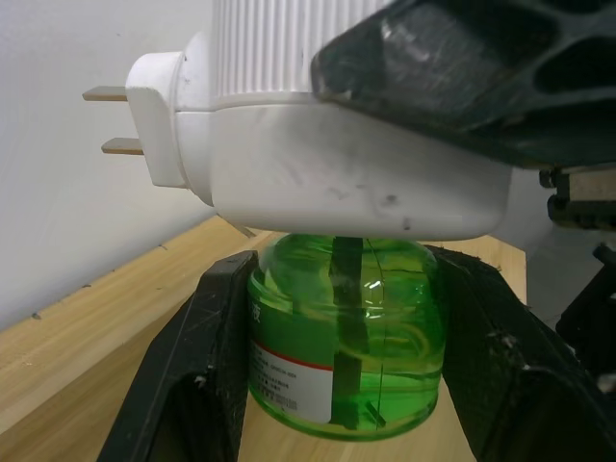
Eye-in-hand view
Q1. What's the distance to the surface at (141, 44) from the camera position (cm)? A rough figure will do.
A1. 22 centimeters

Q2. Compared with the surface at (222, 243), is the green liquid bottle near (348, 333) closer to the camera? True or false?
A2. True

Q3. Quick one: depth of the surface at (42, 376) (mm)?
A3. 196 millimeters

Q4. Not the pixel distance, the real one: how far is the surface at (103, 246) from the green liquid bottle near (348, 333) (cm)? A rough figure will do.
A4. 24 centimeters

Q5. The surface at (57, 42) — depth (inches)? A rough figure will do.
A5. 7 inches

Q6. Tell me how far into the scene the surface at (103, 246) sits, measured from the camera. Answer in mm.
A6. 258 millimeters

